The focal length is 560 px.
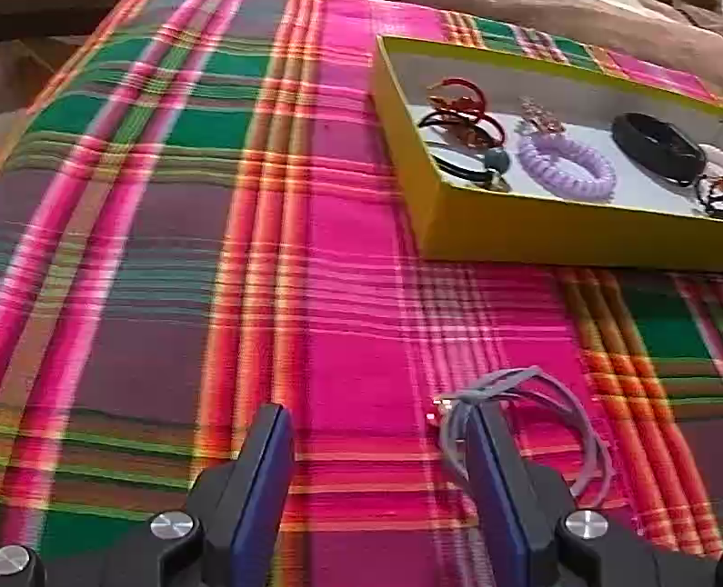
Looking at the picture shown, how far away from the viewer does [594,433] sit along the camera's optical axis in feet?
0.533

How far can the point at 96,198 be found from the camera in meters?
0.202

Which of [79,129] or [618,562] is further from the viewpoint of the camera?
[79,129]

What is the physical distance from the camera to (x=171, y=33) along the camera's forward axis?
0.315 m

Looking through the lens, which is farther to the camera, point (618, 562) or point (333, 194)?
point (333, 194)

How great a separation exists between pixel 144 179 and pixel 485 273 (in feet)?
0.466

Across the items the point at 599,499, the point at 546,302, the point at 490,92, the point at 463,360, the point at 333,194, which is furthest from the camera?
the point at 490,92

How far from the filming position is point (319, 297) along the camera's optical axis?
187mm

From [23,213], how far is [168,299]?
0.251 ft

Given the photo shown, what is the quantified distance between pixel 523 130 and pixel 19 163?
0.259 meters

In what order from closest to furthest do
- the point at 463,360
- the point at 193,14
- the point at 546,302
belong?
the point at 463,360 → the point at 546,302 → the point at 193,14

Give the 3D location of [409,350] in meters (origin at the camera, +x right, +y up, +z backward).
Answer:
(0.015, -0.018, -0.178)

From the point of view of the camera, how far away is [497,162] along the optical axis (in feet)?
0.820

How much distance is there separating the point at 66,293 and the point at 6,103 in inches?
31.35

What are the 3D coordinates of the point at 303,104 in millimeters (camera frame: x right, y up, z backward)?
(-31, 99, -281)

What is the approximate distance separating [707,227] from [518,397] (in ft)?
0.423

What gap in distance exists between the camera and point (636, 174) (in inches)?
11.39

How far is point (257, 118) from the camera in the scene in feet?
0.863

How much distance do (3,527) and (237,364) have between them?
84 millimetres

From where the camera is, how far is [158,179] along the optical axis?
21.6 centimetres

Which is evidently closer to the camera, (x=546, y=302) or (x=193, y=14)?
(x=546, y=302)

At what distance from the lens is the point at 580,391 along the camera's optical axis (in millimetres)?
177

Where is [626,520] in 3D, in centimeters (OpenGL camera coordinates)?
(7.8, -6.8, -14.4)
